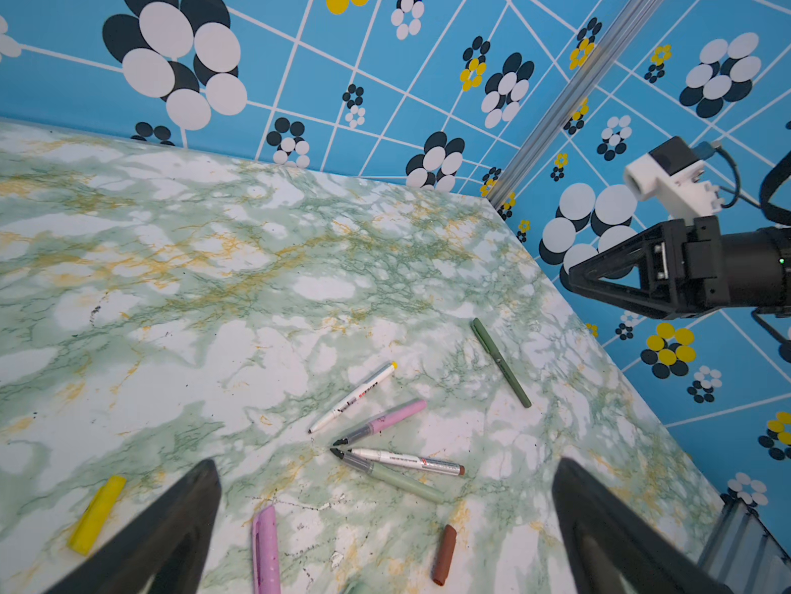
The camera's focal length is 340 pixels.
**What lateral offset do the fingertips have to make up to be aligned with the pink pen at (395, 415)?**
0.018 metres to the right

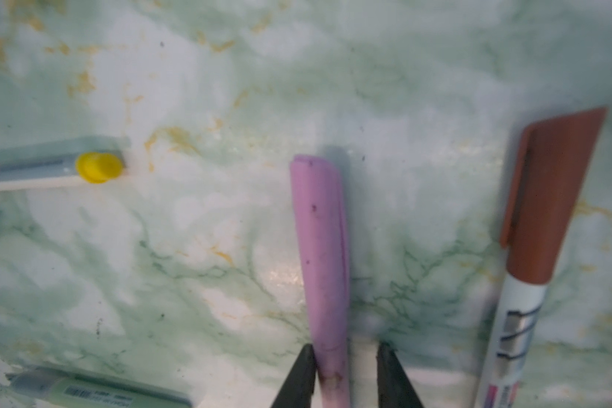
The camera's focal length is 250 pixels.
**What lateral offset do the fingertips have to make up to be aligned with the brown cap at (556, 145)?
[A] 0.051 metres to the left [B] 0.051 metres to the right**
B

